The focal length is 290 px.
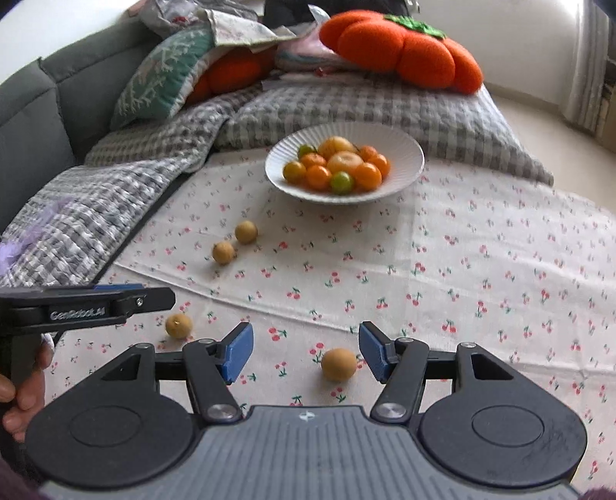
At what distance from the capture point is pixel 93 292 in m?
0.126

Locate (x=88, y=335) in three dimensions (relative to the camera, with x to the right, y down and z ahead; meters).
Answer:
(-0.277, 0.095, 0.279)

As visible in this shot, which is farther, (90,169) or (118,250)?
(90,169)

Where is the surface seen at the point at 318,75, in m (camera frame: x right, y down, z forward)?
(0.029, -0.419, 0.548)

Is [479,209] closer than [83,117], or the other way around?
[479,209]

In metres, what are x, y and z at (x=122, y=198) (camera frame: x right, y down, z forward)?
(-0.296, -0.101, 0.385)

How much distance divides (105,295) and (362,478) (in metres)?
0.154

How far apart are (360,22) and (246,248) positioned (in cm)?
48.9

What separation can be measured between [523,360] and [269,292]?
0.848ft

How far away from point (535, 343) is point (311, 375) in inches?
8.44

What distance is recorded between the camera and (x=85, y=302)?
0.117 m

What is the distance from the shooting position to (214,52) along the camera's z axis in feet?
1.681

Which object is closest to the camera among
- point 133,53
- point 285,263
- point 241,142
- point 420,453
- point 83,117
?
point 420,453

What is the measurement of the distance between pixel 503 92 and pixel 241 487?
256.6cm

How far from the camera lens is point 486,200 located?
1.077 ft

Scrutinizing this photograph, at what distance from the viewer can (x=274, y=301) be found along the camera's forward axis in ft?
0.914

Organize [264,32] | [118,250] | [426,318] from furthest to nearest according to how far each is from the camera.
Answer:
[264,32], [118,250], [426,318]

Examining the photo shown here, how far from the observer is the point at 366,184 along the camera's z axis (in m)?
0.317

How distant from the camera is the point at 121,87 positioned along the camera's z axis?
659mm

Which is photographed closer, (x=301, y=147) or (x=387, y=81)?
(x=301, y=147)

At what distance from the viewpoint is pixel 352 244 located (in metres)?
0.311

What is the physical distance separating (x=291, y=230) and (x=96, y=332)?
28.3cm

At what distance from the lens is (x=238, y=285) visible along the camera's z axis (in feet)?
0.980
